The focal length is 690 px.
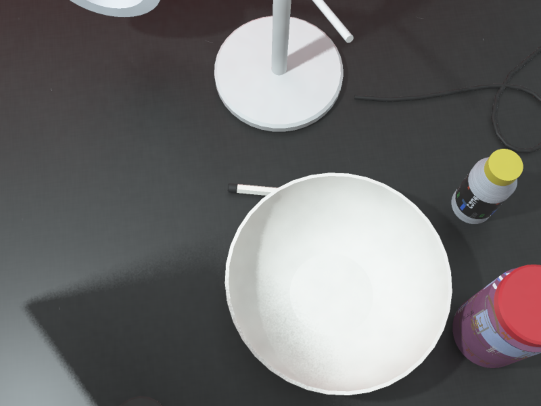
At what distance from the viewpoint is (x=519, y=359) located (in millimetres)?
577

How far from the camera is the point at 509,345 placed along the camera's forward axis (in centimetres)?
53.8

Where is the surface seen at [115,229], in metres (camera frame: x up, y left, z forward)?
(-0.026, 0.153, 0.679)

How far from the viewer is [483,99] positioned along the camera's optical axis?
0.734m

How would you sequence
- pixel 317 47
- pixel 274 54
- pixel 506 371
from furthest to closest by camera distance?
1. pixel 317 47
2. pixel 274 54
3. pixel 506 371

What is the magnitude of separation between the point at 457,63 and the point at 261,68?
0.704ft

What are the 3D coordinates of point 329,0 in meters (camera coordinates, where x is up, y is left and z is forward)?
(0.228, -0.067, 0.775)

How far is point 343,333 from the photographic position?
25.31 inches

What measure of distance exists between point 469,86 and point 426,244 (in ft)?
0.675

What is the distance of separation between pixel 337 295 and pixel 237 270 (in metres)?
0.103

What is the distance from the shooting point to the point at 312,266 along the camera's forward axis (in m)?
0.664

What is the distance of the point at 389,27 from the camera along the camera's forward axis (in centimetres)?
76.4

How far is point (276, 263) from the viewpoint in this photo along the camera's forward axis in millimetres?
659

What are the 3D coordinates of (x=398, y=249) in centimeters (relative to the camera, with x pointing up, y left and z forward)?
(-4.4, -12.2, 65.2)

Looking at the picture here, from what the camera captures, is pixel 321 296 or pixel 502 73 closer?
pixel 321 296

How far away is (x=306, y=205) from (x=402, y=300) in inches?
4.97

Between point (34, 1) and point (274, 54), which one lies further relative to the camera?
point (34, 1)

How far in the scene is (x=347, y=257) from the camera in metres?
0.668

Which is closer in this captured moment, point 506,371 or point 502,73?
point 506,371

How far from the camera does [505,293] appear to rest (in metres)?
0.527

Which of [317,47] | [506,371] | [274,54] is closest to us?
[506,371]

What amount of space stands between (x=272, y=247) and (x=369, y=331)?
12.0 centimetres

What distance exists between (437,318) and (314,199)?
156 millimetres
